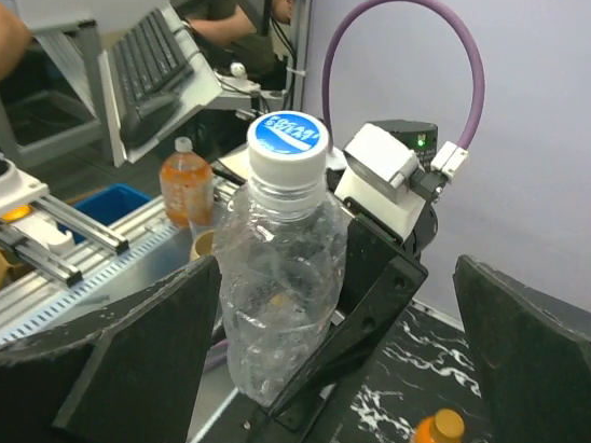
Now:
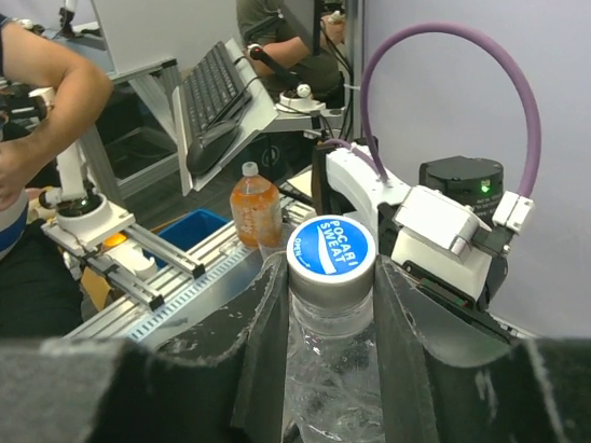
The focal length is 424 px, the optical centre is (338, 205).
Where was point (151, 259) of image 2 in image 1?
[67, 233]
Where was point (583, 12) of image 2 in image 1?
[511, 25]
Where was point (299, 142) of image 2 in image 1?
[229, 122]
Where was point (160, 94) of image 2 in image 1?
[74, 56]
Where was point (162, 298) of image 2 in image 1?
[80, 274]
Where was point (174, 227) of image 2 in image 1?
[88, 202]
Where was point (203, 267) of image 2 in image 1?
[127, 244]
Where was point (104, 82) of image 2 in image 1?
[20, 31]
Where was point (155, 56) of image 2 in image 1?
[71, 14]
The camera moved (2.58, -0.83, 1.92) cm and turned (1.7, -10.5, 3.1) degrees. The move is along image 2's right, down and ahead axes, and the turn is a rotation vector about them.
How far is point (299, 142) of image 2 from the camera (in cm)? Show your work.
Match in image 1: (229, 122)
Lens distortion: small
Corrected for the turn = (229, 122) rotated by (-1.7, 10.5, -3.1) degrees = (305, 141)
Parallax in x = 305 - 299 = 6 px, too small to triangulate
Estimated depth ≈ 161.9 cm
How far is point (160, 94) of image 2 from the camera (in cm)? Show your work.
Match in image 1: (74, 56)
Lens distortion: small
Corrected for the turn = (74, 56) rotated by (-1.7, 10.5, -3.1) degrees = (167, 94)
Parallax in x = 167 - 160 = 7 px, too small to triangulate
Estimated depth ≈ 232.6 cm
